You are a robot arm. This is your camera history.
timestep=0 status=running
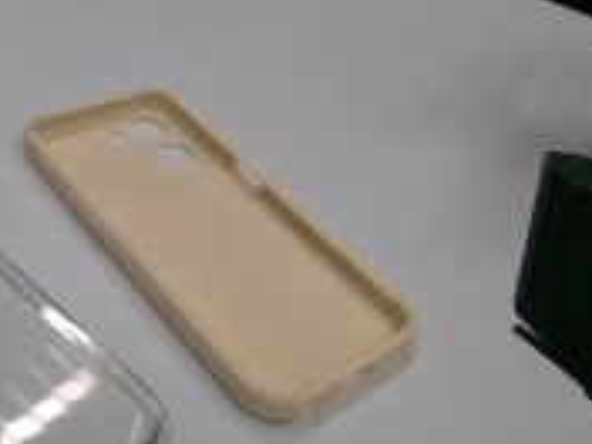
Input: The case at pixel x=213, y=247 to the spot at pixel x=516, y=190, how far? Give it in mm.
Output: 173 mm
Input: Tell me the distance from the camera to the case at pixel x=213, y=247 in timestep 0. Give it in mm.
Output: 293 mm
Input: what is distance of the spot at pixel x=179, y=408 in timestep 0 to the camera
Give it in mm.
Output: 234 mm
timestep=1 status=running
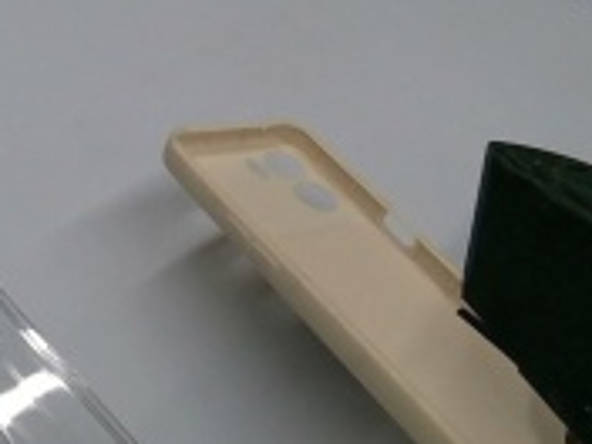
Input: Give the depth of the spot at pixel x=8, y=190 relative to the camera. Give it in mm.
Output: 311 mm
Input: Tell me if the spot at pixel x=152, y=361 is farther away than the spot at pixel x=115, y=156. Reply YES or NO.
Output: NO
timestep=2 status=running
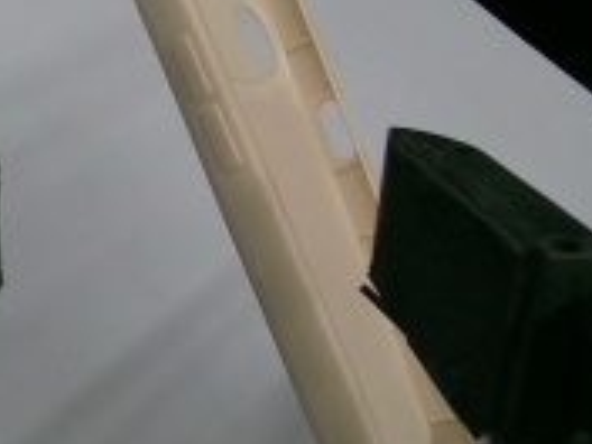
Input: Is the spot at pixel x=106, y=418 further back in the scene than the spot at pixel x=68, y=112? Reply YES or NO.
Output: NO
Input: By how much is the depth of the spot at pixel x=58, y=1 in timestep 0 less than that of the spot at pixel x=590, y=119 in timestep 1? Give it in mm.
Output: 83 mm
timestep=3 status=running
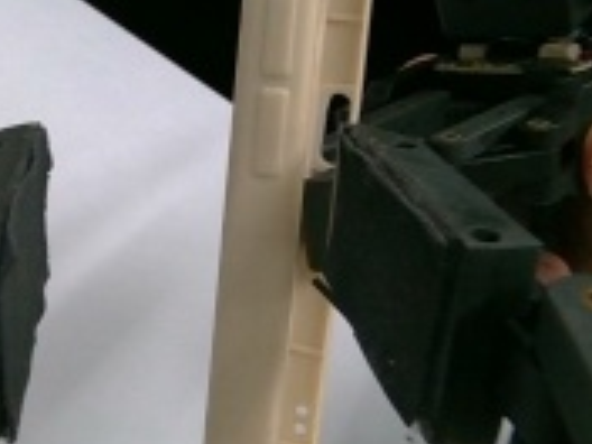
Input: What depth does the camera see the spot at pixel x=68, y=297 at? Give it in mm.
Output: 323 mm
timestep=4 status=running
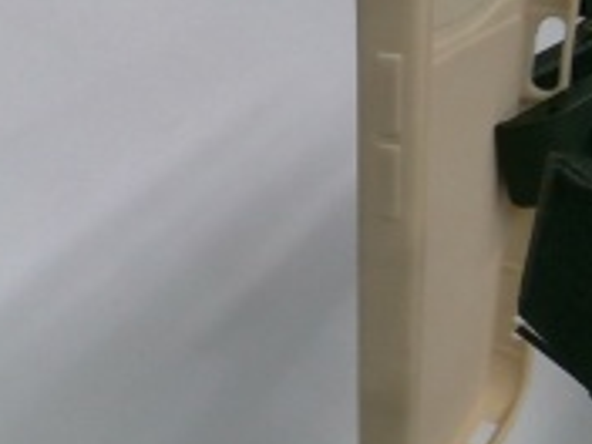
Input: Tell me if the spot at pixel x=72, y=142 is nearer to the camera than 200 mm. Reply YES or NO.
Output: NO
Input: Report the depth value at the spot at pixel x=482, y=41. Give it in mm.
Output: 156 mm
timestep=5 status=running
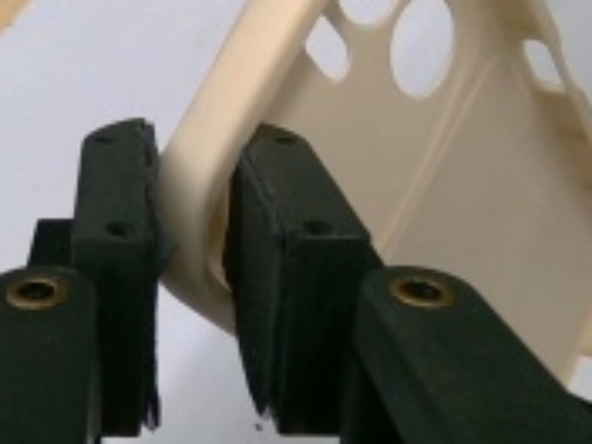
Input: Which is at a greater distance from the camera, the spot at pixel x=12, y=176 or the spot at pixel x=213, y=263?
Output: The spot at pixel x=12, y=176
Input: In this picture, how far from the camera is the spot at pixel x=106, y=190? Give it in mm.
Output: 91 mm
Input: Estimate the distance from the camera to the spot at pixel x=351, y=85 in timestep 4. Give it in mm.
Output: 433 mm
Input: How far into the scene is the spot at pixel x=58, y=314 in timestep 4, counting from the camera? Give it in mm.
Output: 283 mm
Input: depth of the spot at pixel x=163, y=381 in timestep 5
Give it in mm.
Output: 287 mm
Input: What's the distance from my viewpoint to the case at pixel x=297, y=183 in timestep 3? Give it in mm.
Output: 110 mm
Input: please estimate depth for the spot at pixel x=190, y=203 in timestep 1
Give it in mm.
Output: 340 mm
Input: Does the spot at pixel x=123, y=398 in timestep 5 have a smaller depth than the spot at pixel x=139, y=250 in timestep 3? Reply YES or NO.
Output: YES
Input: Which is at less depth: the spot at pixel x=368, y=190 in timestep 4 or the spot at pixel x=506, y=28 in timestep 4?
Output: The spot at pixel x=368, y=190 in timestep 4
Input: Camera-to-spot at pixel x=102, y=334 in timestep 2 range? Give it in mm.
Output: 272 mm
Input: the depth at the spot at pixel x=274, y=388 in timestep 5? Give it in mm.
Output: 89 mm
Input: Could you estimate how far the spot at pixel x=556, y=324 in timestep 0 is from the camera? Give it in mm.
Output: 97 mm
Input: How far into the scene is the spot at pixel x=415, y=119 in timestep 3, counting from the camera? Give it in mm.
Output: 235 mm
